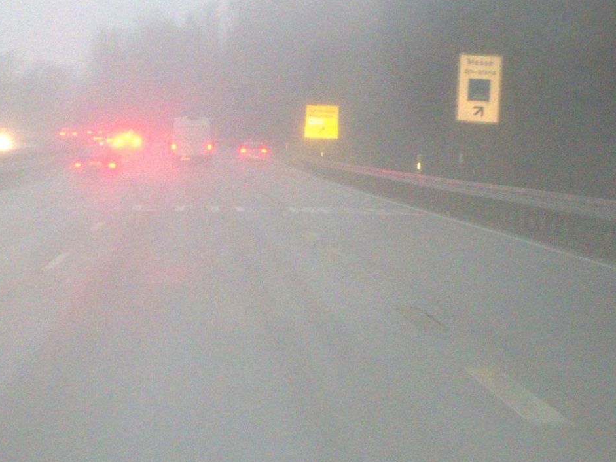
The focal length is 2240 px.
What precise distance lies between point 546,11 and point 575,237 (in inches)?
244

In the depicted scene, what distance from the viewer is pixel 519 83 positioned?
61850mm

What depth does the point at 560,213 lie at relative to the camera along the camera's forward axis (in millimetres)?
61854

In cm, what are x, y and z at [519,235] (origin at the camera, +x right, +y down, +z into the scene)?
(581, 11, 6196)

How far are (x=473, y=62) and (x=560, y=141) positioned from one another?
10.6ft

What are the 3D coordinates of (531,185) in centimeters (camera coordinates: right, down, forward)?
(616, -124, 6193)

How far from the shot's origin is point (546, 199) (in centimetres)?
6188

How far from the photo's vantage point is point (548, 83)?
202 ft

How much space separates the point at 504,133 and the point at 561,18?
11.5ft

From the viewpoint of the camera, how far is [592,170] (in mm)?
61728

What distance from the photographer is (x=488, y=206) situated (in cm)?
6200

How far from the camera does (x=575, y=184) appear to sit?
61.8 meters

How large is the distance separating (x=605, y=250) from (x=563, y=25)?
6.21 m

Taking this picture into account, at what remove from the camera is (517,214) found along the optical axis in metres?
61.9

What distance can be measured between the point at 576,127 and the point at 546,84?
1.43 metres

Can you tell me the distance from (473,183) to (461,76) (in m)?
2.97

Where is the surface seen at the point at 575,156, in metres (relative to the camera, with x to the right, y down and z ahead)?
(7.32, -2.04, 61.68)

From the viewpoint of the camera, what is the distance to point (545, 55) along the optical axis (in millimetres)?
61689
